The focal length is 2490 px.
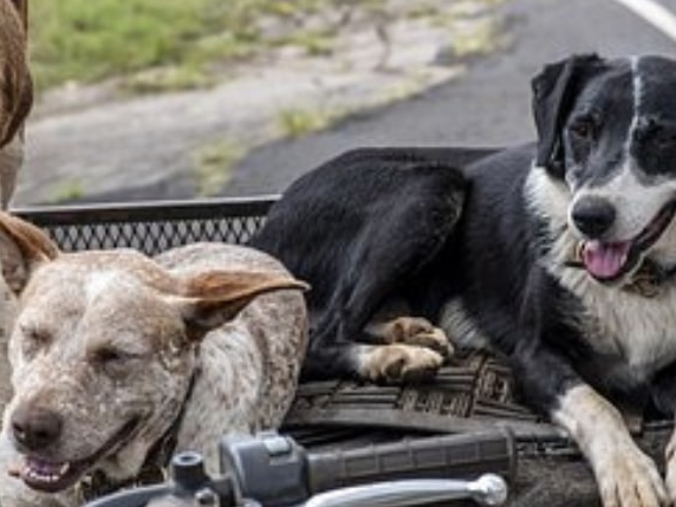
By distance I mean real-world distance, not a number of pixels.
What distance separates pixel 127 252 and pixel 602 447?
2.60ft

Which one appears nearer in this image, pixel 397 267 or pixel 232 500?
pixel 232 500

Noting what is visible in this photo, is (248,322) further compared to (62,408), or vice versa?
(248,322)

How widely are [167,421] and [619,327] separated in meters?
1.07

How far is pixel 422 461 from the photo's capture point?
2.72m

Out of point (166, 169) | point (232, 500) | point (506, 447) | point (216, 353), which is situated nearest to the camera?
point (232, 500)

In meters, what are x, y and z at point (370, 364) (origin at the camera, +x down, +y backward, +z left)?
(0.18, -4.12, -0.05)

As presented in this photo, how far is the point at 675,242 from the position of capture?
4.15 m

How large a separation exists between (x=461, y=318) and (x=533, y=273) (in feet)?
0.87

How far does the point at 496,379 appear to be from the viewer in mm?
4225

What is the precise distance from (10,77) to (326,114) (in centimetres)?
633

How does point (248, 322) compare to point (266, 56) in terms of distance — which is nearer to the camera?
point (248, 322)

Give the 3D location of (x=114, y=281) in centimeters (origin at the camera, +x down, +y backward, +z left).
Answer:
(4, -334, 30)

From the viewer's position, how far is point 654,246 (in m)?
4.13

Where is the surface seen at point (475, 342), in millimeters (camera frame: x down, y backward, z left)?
(157, -4430, -243)

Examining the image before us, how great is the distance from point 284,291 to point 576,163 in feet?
2.68

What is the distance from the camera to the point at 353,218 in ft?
15.1

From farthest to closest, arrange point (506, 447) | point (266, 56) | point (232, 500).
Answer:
1. point (266, 56)
2. point (506, 447)
3. point (232, 500)

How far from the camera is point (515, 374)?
4.15 metres

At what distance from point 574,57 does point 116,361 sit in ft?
4.54

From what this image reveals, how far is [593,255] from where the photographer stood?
4.11 m

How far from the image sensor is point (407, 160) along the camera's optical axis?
470cm

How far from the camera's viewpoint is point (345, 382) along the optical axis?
13.7ft
